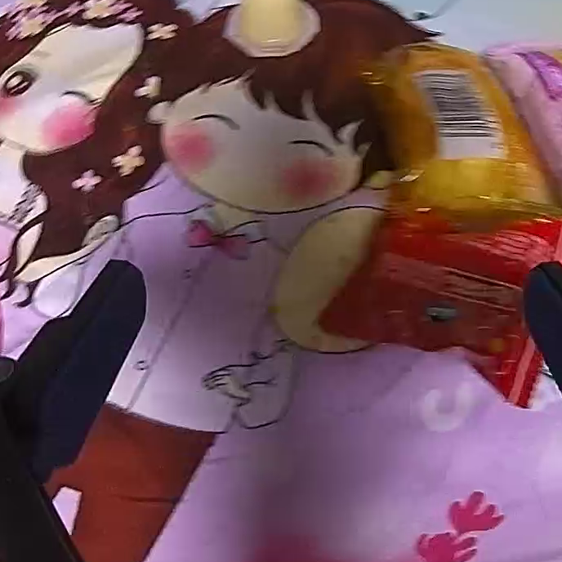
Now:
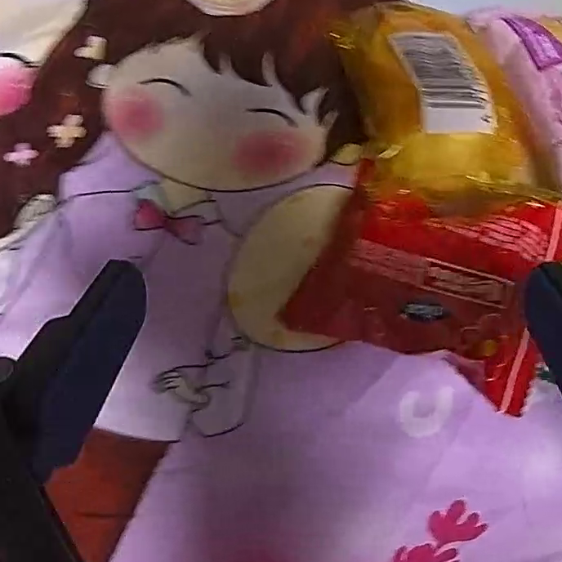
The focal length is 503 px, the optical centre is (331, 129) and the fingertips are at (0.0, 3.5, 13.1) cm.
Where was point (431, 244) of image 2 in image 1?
[449, 256]
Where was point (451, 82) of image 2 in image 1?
[465, 114]
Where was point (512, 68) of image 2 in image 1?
[528, 98]
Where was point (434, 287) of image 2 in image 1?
[451, 292]
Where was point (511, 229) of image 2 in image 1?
[520, 242]
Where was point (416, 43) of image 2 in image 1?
[435, 80]
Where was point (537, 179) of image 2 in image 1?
[549, 199]
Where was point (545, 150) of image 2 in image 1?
[557, 173]
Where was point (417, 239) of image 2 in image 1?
[435, 251]
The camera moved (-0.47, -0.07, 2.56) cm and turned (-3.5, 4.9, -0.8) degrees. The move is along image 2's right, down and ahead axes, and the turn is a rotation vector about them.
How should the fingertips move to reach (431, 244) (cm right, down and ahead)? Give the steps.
Same point in image 1: (449, 256)
Lens distortion: small
With the camera's turn undone = (449, 256) rotated by (3.5, -4.9, 0.8) degrees = (402, 223)
Disparity in x = 402 − 431 = -29 px
Pixels from centre = 402 − 331 = 71 px
Depth = (focal length × move right − pixels from centre × move ahead) ÷ disparity = (503 × (-0.47) − 71 × 2.56) ÷ (-29) = (-236.41 − 181.76) ÷ (-29) = -418.17 ÷ (-29) = 14.4 cm
Right of the camera ≈ 3.0 cm
Down from the camera ≈ 3.4 cm
Offset = (right, down, depth) − fingertips = (3.0, 3.4, 14.4) − (0.0, 3.5, 13.1) = (3.0, -0.1, 1.3) cm
Between the fingers? maybe
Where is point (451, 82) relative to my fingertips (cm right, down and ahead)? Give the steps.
Same point in image 1: (465, 114)
Lens distortion: small
With the camera's turn undone = (465, 114) rotated by (3.5, -4.9, 0.8) degrees = (421, 85)
Disparity in x = 421 − 451 = -30 px
Pixels from centre = 421 − 331 = 90 px
Depth = (focal length × move right − pixels from centre × move ahead) ÷ disparity = (503 × (-0.47) − 90 × 2.56) ÷ (-30) = (-236.41 − 230.4) ÷ (-30) = -466.81 ÷ (-30) = 15.6 cm
Right of the camera = (x − centre x) × depth ÷ focal length = (451 − 331) × 15.6 ÷ 503 = 3.7 cm
Down from the camera = (y − centre y) × depth ÷ focal length = (82 − 129) × 15.6 ÷ 503 = -1.5 cm
Offset = (right, down, depth) − fingertips = (3.7, -1.5, 15.6) − (0.0, 3.5, 13.1) = (3.7, -5.0, 2.5) cm
Between the fingers? no
